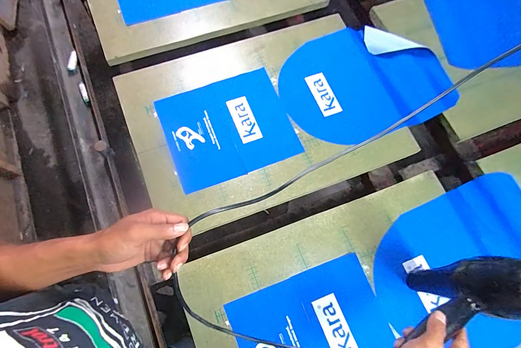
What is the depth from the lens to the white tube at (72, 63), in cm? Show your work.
Edge pixels: (72, 50), (72, 74)
True span across the line of sight ≈ 5.9 cm
Span in the image = 74 − 50 = 24 px
Focal length ≈ 270 px
Depth = focal length × true span / span in the image = 270 × 5.9 / 24 = 66.4 cm
